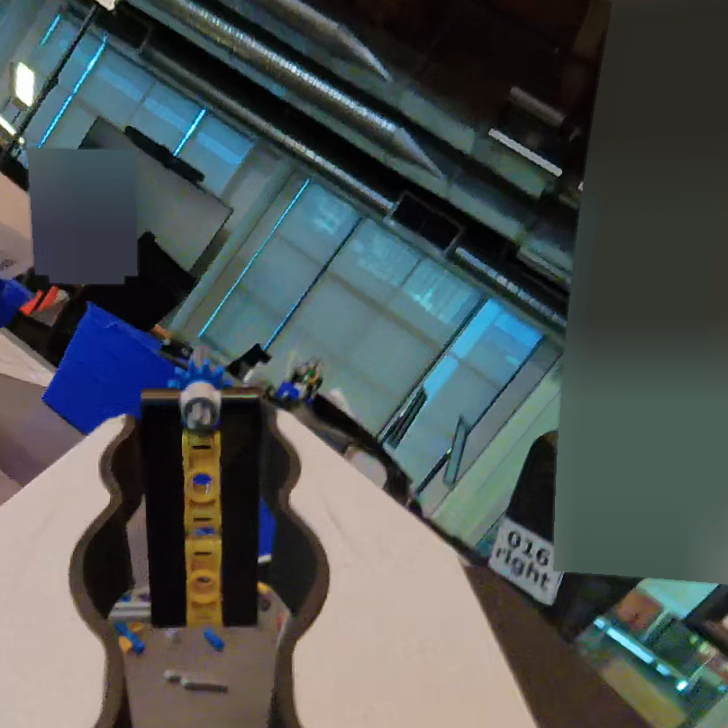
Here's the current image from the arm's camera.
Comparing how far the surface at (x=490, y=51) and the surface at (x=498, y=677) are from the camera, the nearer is the surface at (x=498, y=677).
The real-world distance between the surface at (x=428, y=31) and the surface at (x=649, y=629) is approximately 4.13 meters.
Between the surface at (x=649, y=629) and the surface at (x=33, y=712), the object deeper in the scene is the surface at (x=649, y=629).
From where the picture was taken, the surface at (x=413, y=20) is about 5.20 meters away.
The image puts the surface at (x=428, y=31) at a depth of 5.23 meters.
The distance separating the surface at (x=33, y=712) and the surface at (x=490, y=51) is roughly 5.29 meters.
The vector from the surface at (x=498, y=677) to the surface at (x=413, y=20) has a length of 5.55 meters.
